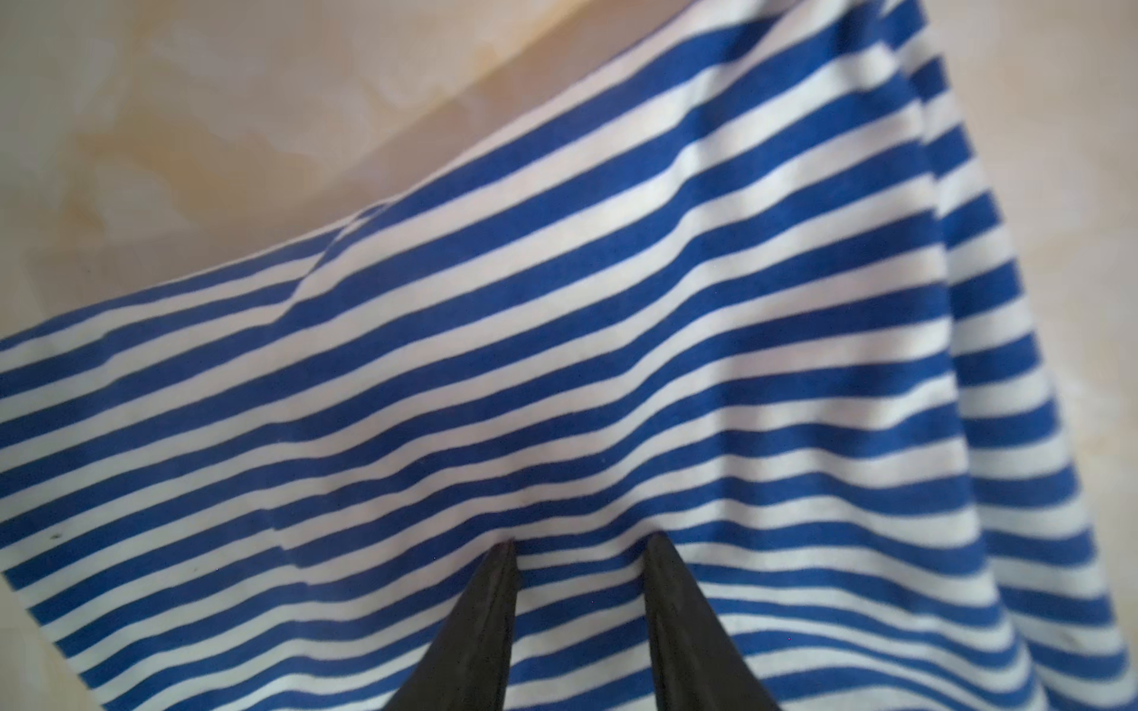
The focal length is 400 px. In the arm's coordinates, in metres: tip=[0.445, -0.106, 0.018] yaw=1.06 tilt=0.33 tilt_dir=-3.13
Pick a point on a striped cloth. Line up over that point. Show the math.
Striped cloth: at (685, 319)
Spot straight below the gripper: (571, 571)
Offset right in the image ≈ 0.024 m
Offset up in the image ≈ 0.056 m
Image right, in the arm's axes = (cos(yaw), sin(yaw)) = (cos(1.06), sin(1.06)) = (0.489, 0.872)
Image up, in the arm's axes = (-sin(yaw), cos(yaw)) = (-0.872, 0.489)
Move = offset right × image right + offset up × image up = 0.024 × (0.489, 0.872) + 0.056 × (-0.872, 0.489) = (-0.037, 0.048) m
Target = tip + move = (0.445, -0.106) + (-0.037, 0.048) = (0.408, -0.058) m
Distance to move = √((-0.037)² + 0.048²) = 0.061 m
Lined up before the move (within 0.02 m)? 0.061 ≥ 0.02, so no
